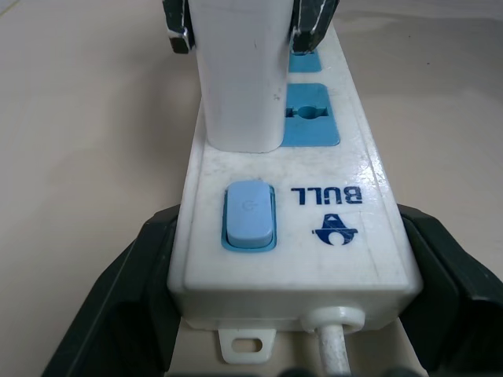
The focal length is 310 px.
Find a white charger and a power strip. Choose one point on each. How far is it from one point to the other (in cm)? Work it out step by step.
White charger: at (239, 78), depth ≈ 7.5 cm
Power strip: at (314, 228), depth ≈ 7.5 cm
Gap across the image ≈ 4.1 cm
Depth gap = 7.5 - 7.5 = 0.0 cm
Distance = √(gap across the image² + depth gap²) = √(4.1² + 0.0²) = 4.1 cm
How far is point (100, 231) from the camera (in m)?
0.110
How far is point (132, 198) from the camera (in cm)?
11.9
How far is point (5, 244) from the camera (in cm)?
10.7
